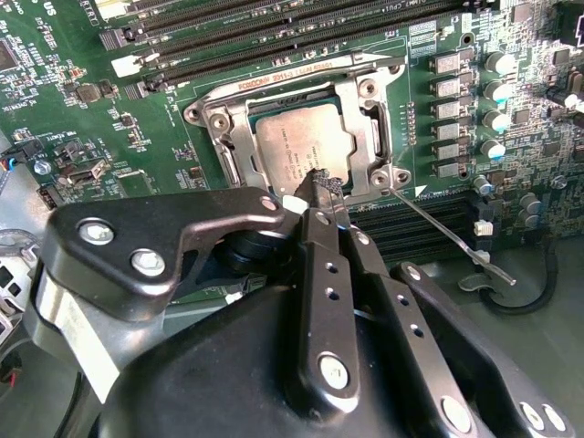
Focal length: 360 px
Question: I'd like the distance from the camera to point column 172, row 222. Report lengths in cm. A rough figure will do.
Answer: Depth: 8 cm.

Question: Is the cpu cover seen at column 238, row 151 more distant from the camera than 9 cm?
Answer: Yep

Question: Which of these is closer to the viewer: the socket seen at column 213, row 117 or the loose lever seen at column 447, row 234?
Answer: Looks like the socket.

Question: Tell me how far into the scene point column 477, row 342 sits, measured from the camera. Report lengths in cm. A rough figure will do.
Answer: Around 9 cm.

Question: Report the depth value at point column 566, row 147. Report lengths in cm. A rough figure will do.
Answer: About 18 cm from the camera.

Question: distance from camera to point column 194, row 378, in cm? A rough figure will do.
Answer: Estimated at 6 cm.

